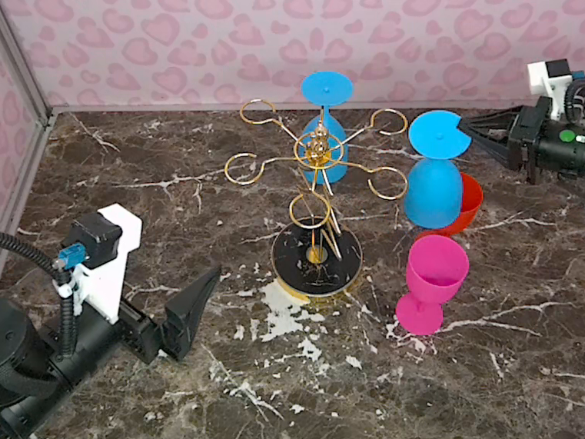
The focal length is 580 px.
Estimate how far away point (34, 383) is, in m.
0.409
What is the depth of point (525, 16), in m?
1.105
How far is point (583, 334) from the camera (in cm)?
91.3
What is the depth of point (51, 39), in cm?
113.2
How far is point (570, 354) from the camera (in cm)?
89.0
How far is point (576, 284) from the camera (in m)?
0.964
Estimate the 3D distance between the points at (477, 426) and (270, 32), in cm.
76.4
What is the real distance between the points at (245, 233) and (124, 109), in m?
0.423
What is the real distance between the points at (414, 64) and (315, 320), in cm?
56.5
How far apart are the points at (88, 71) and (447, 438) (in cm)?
94.6
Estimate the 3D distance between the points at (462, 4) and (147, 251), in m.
0.735
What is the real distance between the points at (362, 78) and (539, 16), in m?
0.359
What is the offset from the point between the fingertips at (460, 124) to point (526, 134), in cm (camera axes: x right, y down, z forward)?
4.4, 1.6, -9.2
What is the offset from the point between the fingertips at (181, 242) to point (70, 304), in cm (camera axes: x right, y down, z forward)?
-5.6, 2.5, -13.7
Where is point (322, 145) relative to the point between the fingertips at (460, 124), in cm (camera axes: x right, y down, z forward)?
-17.0, 2.6, 3.9
